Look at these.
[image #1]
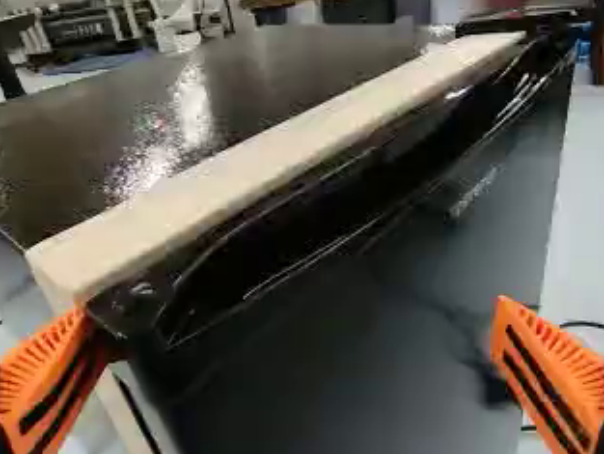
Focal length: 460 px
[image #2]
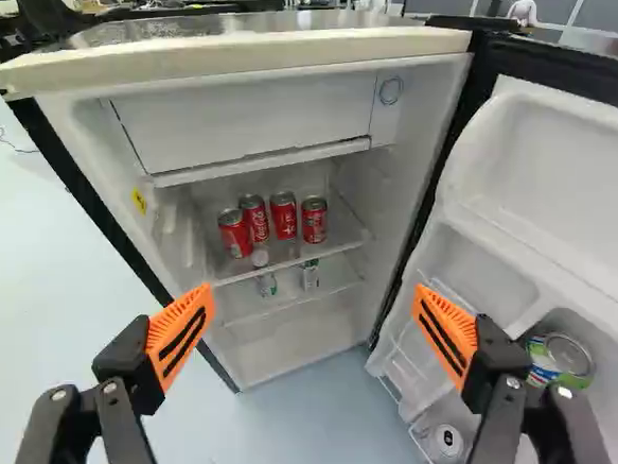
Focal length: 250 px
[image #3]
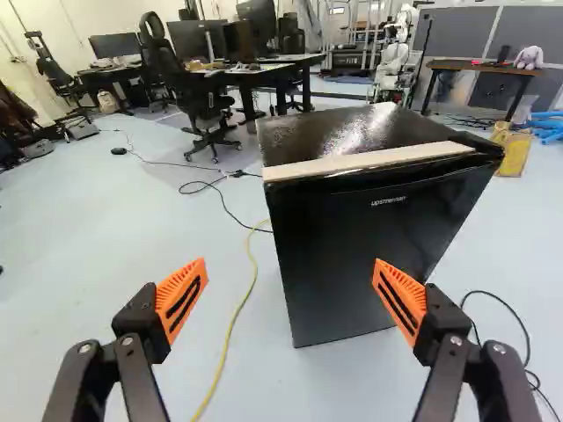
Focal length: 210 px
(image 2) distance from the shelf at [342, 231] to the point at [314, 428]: 52 centimeters
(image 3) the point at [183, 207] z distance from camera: 170 centimeters
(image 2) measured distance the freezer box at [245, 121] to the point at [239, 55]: 12 centimeters
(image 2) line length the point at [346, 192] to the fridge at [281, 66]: 47 centimeters
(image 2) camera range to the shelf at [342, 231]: 69 centimeters
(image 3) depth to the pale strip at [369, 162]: 41 centimeters
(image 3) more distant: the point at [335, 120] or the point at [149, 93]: the point at [149, 93]
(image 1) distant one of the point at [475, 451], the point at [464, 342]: the point at [475, 451]
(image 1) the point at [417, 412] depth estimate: 35 centimeters
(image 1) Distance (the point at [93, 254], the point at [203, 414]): 8 centimeters
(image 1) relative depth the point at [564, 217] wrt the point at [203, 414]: 140 centimeters
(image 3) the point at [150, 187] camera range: 198 centimeters
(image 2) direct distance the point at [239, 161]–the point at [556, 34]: 353 centimeters
